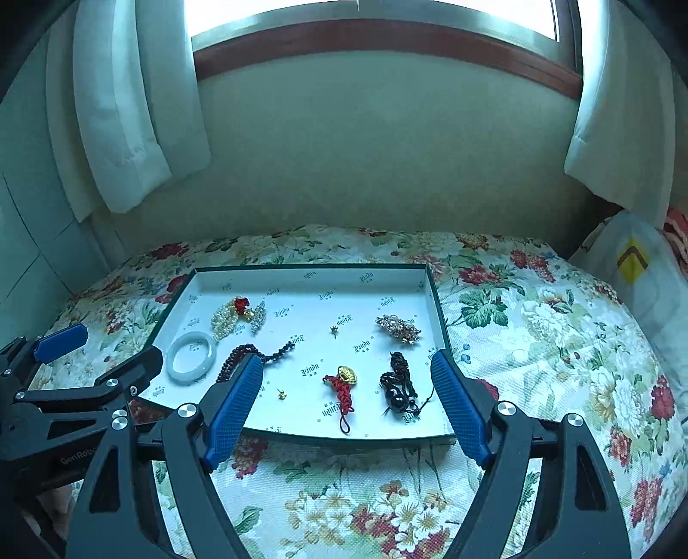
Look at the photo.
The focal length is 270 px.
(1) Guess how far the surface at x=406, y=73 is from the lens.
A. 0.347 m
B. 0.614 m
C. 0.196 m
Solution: A
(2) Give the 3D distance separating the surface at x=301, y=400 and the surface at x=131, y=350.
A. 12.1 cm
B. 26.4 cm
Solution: B
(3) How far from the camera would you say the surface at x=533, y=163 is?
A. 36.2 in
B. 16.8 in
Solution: B
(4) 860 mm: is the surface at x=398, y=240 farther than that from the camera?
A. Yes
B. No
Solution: B
